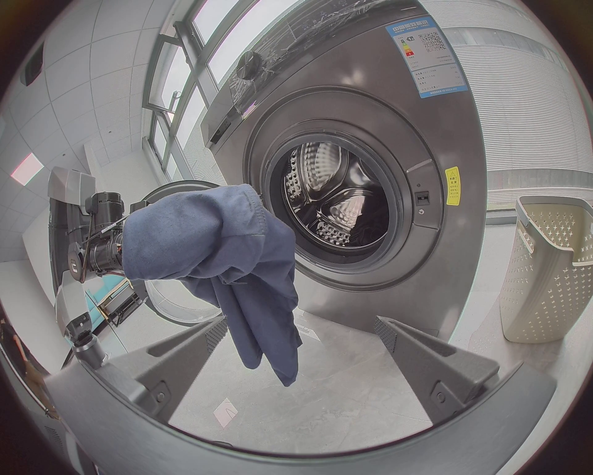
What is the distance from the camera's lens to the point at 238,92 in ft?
0.822

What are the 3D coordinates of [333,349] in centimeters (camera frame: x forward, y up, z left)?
(48.8, -39.8, -12.7)

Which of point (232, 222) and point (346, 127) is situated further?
point (346, 127)

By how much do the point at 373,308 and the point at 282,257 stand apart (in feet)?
1.214

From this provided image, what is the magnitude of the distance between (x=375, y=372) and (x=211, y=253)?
1.795 feet

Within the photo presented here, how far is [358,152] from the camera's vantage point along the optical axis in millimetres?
222

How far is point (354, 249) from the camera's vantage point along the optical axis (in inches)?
16.42

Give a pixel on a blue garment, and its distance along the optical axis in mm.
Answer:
(216,247), 132 mm

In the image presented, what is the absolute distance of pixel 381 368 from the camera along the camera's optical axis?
36.1 cm

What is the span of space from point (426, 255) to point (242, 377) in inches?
28.88

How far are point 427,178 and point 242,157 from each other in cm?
39.3

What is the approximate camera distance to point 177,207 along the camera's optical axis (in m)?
0.122

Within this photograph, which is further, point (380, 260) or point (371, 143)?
point (380, 260)

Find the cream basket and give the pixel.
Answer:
[549, 272]

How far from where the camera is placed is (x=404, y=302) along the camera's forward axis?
0.319 metres

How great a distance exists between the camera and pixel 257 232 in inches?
5.52

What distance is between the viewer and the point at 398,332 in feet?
0.235

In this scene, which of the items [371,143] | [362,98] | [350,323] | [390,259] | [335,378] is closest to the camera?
[362,98]

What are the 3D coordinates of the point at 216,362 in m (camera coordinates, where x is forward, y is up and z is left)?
(0.584, -0.594, 0.380)
